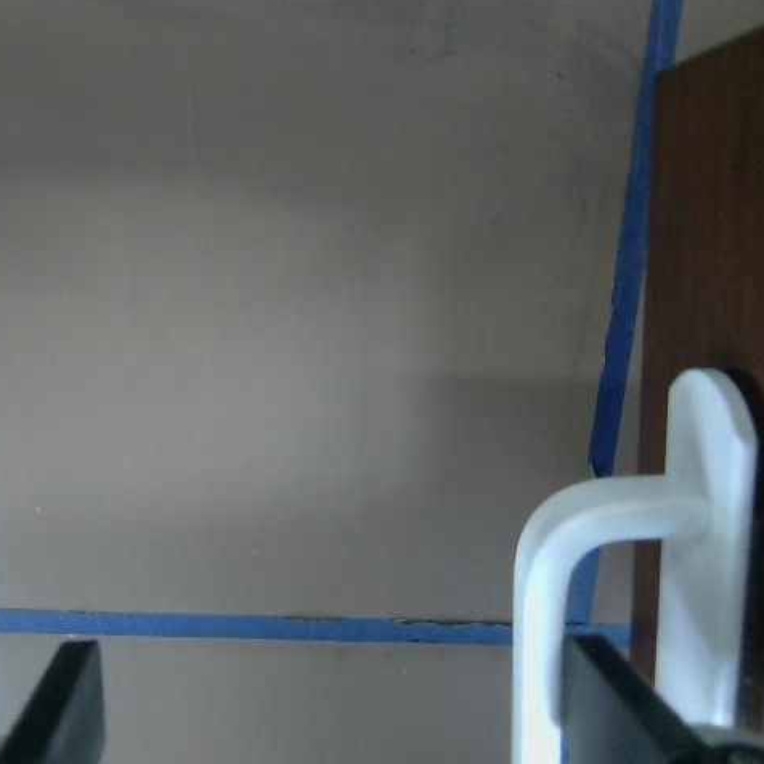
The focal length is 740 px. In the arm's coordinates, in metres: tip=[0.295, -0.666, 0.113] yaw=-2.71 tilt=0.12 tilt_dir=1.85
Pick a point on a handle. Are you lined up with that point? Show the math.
Handle: pixel (715, 541)
Spot straight below the gripper: (307, 473)
Error right in the picture ~ 0.090 m
Error up in the picture ~ 0.018 m (measured parallel to the ground, though from here the point appears below the landing spot)
Picture right, in the arm's axes = (cos(yaw), sin(yaw)) = (cos(-2.71), sin(-2.71)) = (-0.908, -0.418)
Picture up, in the arm's axes = (-sin(yaw), cos(yaw)) = (0.418, -0.908)
Move = error right * picture right + error up * picture up = 0.090 * (-0.908, -0.418) + 0.018 * (0.418, -0.908) = (-0.074, -0.054) m
Goal = tip + move = (0.295, -0.666) + (-0.074, -0.054) = (0.221, -0.720) m
Length of the move = sqrt((-0.074)**2 + (-0.054)**2) = 0.092 m
Lined up (within 0.02 m)? 0.092 >= 0.02, so no
